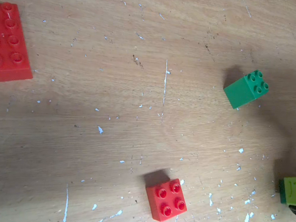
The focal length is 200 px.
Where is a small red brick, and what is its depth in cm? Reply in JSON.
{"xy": [166, 199], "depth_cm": 20.1}
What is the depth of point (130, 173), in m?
0.213
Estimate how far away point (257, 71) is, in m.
0.267
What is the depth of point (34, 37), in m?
0.208
